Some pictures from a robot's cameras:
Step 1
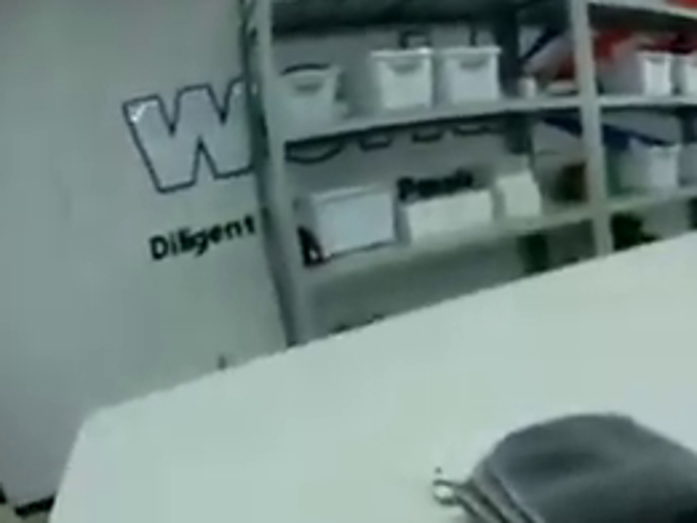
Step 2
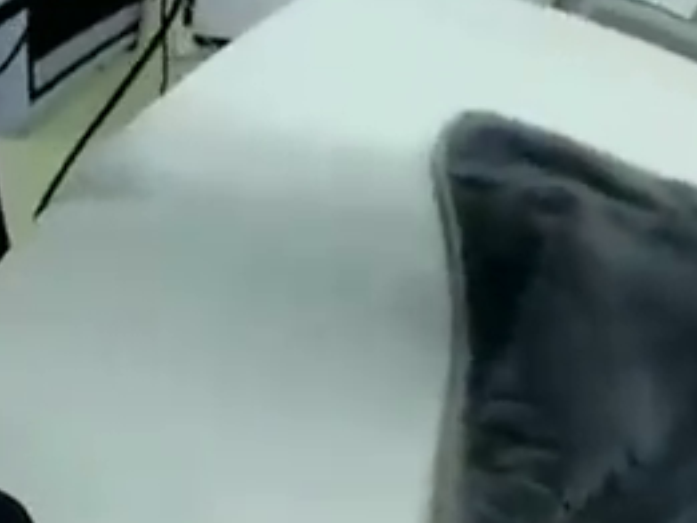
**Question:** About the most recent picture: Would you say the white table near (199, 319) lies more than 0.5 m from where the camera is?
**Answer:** no

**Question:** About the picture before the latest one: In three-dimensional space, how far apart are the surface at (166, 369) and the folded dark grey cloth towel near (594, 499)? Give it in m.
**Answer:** Estimated: 2.57 m.

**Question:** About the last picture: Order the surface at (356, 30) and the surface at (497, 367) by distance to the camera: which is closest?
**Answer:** The surface at (497, 367).

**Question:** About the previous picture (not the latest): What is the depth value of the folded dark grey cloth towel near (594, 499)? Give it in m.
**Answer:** Looks like 0.33 m.

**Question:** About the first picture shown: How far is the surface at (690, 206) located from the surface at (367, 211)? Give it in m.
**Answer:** Best guess: 2.41 m.

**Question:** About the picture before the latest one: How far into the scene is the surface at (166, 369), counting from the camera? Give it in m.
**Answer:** Looks like 2.65 m.

